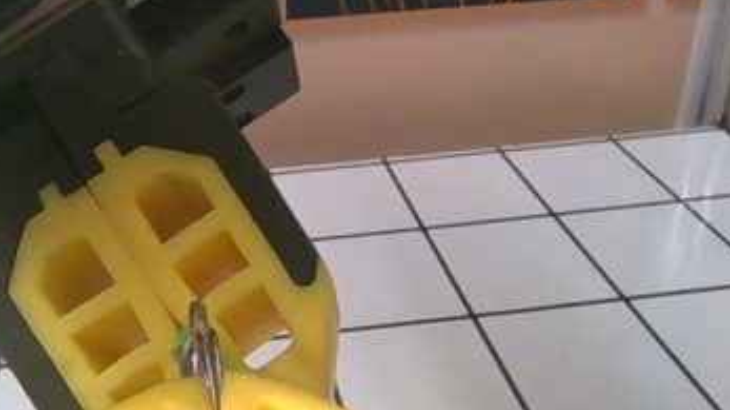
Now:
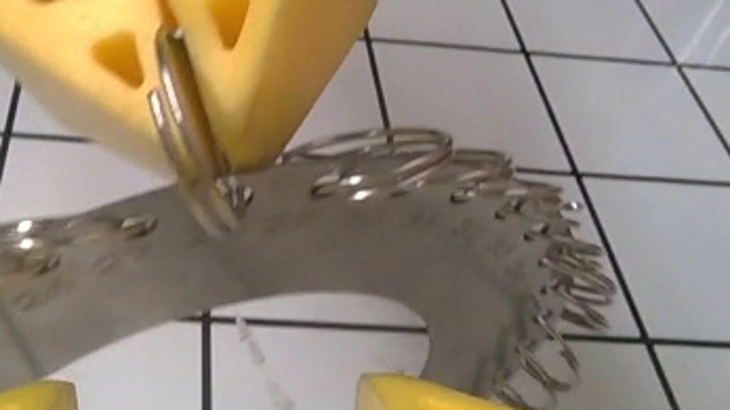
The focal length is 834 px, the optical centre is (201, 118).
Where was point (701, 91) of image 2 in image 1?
[652, 321]
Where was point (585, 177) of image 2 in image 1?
out of view
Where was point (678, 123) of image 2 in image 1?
[637, 361]
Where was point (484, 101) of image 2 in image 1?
[440, 377]
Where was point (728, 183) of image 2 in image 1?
out of view
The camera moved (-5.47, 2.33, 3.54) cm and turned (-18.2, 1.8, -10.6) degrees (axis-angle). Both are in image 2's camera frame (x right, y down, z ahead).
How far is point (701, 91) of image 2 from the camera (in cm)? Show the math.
Match in image 1: (652, 321)
Lens distortion: small
Corrected for the turn = (652, 321) rotated by (18.2, -1.8, 10.6) degrees = (583, 125)
Parallax in x = 583 - 701 = -118 px
Pixels from centre = 583 - 201 = 382 px
Depth = (focal length × move right - pixels from centre × move ahead) / parallax = (834 × (-5.47) - 382 × 3.54) / (-118) = (-4561.98 - 1352.28) / (-118) = -5914.26 / (-118) = 50.1 cm
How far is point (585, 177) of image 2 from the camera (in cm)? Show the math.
Match in image 1: out of view, so can't triangulate
Estimated depth ≈ 44.2 cm
